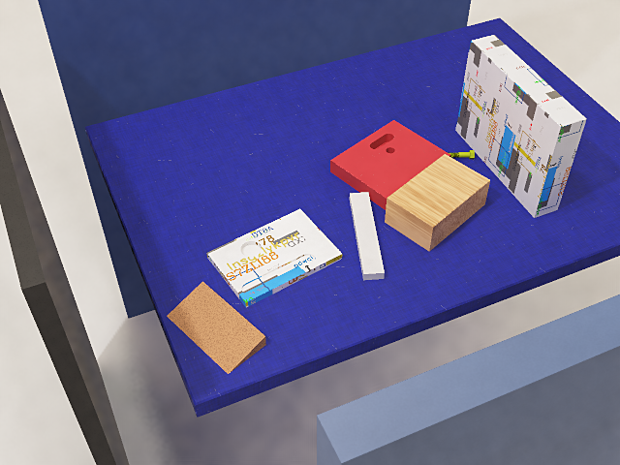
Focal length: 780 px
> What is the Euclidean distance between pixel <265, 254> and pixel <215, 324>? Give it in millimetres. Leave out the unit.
128
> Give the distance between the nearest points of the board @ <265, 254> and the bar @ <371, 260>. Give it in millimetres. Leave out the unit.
23
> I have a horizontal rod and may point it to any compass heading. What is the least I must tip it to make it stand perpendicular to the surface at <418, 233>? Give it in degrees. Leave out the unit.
0
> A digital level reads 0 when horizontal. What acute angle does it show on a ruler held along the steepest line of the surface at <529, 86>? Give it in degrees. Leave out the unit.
0
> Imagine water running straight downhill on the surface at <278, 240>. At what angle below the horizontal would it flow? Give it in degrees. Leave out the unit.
0
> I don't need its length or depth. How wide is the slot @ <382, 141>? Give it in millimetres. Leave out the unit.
16
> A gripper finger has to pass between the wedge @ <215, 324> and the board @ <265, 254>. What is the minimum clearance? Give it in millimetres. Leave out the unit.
20
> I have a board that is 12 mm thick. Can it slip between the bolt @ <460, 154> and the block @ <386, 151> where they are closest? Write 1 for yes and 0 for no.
0
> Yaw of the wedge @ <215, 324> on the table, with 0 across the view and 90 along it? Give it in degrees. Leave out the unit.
46
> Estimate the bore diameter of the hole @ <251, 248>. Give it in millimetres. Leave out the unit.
28
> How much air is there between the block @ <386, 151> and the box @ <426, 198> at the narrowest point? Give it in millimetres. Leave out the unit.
9
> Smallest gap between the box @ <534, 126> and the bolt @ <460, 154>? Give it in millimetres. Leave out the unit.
6
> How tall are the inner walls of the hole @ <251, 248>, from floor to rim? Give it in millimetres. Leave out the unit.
8
